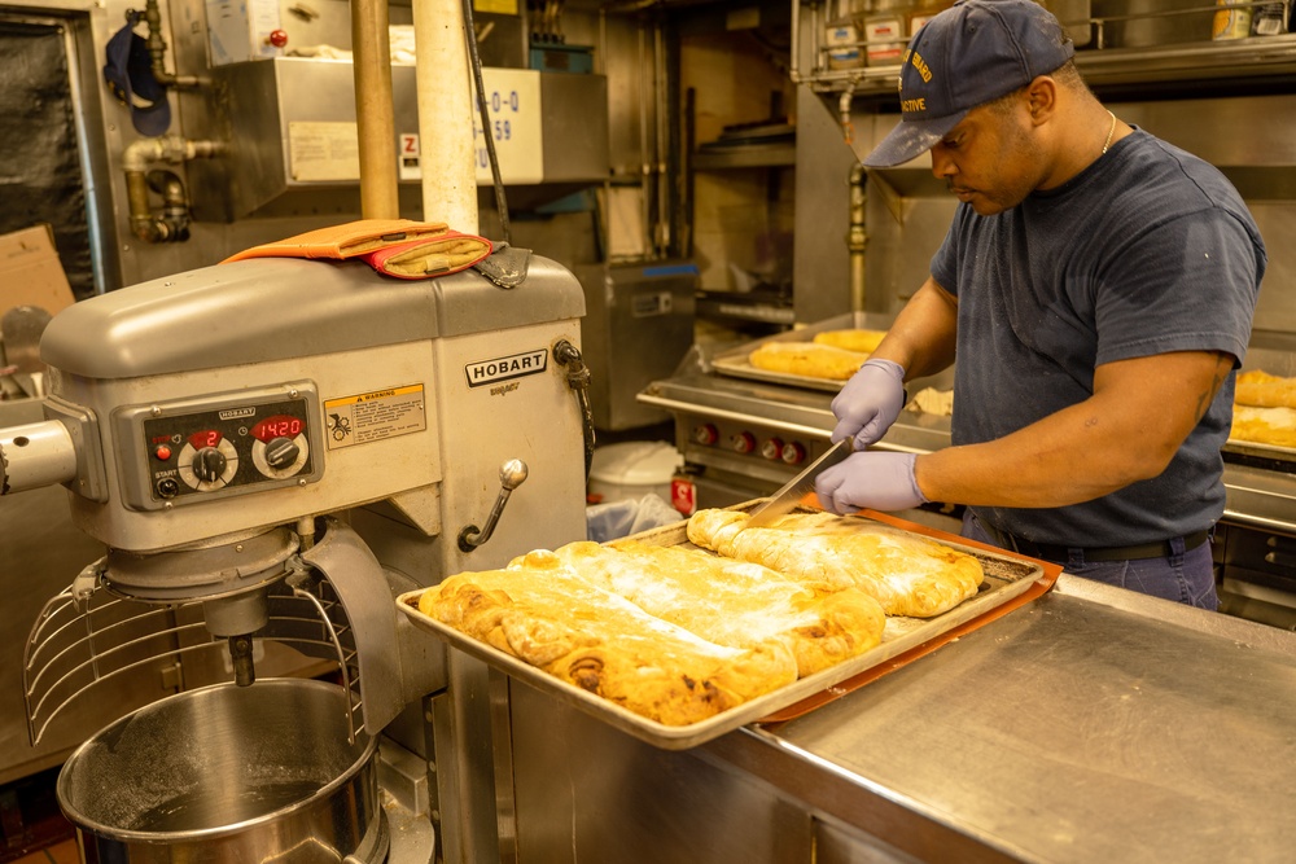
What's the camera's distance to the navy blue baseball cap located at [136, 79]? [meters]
~3.13m.

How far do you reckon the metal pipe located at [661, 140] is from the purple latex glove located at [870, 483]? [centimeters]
~271cm.

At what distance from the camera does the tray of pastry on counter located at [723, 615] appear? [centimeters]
~158cm.

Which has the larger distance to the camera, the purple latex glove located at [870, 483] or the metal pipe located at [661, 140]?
The metal pipe.

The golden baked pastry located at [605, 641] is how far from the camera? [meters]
~1.49m.

